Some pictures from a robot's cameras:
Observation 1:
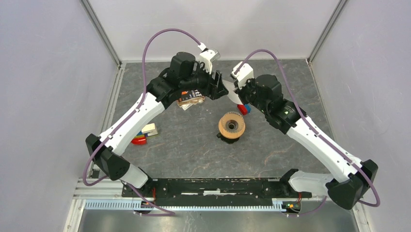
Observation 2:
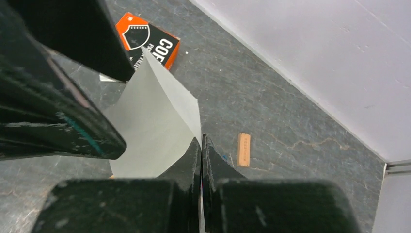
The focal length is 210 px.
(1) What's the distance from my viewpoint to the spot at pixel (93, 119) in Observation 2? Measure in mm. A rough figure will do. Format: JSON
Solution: {"answer_mm": 85}
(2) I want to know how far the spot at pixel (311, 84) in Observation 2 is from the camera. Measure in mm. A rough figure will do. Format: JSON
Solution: {"answer_mm": 593}
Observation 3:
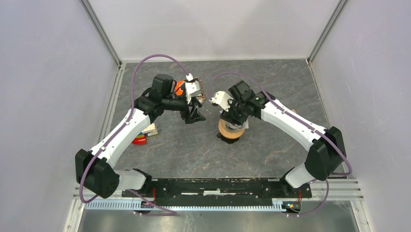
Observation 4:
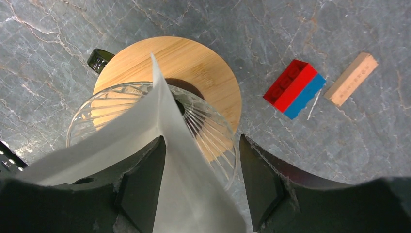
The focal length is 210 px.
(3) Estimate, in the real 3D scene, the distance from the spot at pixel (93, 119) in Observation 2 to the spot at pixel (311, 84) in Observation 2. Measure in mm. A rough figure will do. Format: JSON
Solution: {"answer_mm": 623}
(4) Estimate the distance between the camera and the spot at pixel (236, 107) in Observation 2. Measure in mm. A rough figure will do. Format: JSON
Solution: {"answer_mm": 520}
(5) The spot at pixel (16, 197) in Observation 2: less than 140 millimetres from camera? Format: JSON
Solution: {"answer": false}
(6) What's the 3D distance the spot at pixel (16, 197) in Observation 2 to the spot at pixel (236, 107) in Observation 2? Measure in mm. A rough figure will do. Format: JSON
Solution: {"answer_mm": 454}
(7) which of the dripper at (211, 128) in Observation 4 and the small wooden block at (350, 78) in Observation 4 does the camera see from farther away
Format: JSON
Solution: {"answer": "small wooden block"}
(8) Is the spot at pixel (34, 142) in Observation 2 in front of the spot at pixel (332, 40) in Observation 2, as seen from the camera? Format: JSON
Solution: {"answer": true}
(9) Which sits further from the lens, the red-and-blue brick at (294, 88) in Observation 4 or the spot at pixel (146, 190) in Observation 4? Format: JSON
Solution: {"answer": "red-and-blue brick at (294, 88) in Observation 4"}
